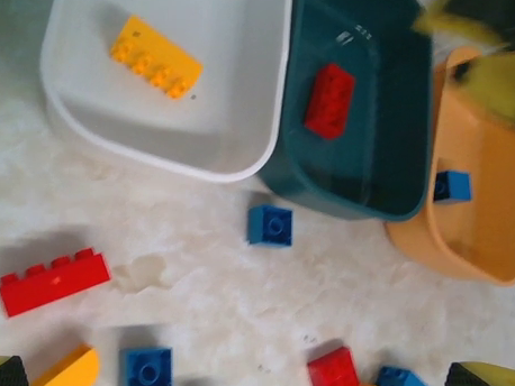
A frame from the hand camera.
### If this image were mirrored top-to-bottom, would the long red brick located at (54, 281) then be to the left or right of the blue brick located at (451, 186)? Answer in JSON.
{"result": "left"}

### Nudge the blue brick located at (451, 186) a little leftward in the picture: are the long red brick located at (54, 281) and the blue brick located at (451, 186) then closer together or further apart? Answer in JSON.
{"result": "closer together"}

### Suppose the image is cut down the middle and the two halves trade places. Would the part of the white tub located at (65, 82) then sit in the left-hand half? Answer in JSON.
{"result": "no"}

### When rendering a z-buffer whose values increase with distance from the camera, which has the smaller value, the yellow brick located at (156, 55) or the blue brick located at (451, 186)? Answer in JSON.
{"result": "the yellow brick"}

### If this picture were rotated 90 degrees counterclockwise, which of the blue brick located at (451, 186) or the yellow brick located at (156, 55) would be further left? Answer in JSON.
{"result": "the yellow brick"}

